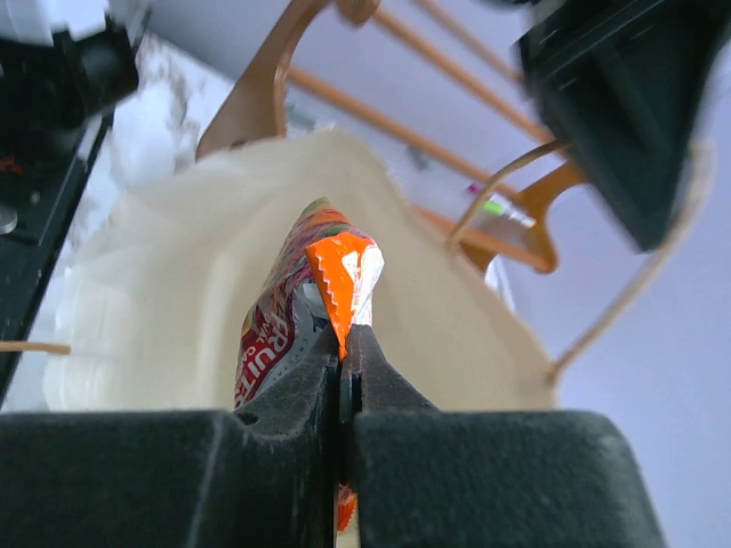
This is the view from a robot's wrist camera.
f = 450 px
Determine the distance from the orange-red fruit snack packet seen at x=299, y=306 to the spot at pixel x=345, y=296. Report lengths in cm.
1.6 cm.
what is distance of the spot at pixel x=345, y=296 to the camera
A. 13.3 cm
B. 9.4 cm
A.
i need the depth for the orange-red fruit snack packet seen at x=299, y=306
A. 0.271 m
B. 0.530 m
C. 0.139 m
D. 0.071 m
C.
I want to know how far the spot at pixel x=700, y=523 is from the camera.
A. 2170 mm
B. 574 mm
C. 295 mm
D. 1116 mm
B.
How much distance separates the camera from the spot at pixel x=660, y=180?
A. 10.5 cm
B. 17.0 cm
B.
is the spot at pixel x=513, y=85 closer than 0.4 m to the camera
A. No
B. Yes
A.
